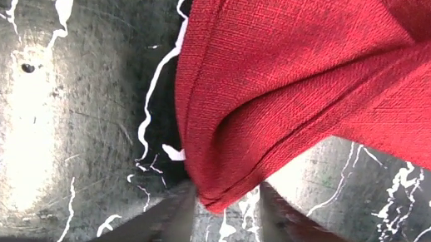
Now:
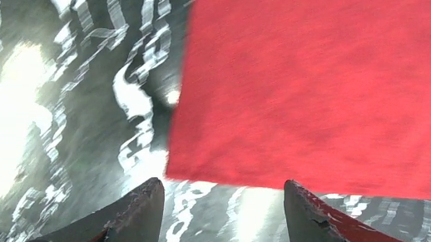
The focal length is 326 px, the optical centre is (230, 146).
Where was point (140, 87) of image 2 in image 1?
out of view
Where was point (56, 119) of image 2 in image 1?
out of view
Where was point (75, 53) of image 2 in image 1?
out of view
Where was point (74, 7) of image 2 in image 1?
out of view
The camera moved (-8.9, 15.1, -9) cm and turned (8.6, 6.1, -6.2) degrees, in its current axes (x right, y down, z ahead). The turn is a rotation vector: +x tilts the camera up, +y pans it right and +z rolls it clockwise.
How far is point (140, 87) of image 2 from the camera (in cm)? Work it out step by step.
In image 1: out of view, so can't triangulate
Depth by eye ~ 21.4 cm
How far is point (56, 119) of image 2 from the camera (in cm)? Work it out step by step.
In image 1: out of view, so can't triangulate
Depth by eye ~ 20.2 cm
